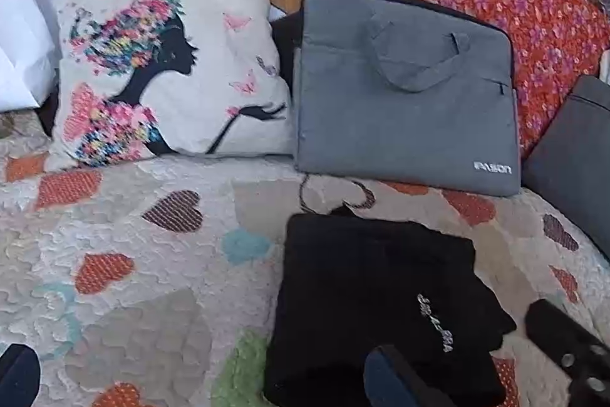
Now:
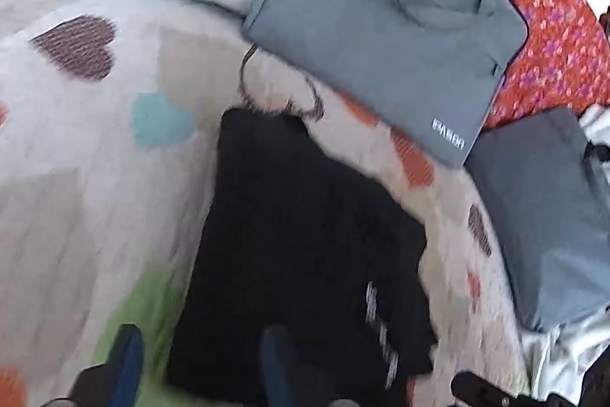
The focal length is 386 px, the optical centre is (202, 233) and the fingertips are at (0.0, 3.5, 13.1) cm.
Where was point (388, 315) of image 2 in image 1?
[441, 311]
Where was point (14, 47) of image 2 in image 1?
[130, 222]
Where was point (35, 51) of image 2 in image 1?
[146, 222]
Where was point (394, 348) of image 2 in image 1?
[446, 329]
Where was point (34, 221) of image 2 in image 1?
[165, 320]
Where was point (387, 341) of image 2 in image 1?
[440, 326]
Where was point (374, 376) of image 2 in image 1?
[430, 350]
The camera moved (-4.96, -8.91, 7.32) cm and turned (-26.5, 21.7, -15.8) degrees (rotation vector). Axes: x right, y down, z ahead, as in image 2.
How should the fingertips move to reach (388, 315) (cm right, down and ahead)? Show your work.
Match in image 1: (441, 311)
Lens distortion: too large to triangulate
Estimated depth: about 22.5 cm
Right of the camera: about 12.0 cm
Down from the camera: about 5.3 cm
From the fingertips = (right, down, depth) - fingertips = (12.0, 5.3, 22.5) - (0.0, 3.5, 13.1) = (12.0, 1.8, 9.4) cm
Would the fingertips close on that exact spot? no
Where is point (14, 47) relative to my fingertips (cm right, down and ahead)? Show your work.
Match in image 1: (130, 222)
Lens distortion: too large to triangulate
Estimated depth: about 25.2 cm
Right of the camera: about -14.8 cm
Down from the camera: about -14.6 cm
From the fingertips = (right, down, depth) - fingertips = (-14.8, -14.6, 25.2) - (0.0, 3.5, 13.1) = (-14.8, -18.1, 12.1) cm
Would the fingertips close on that exact spot? no
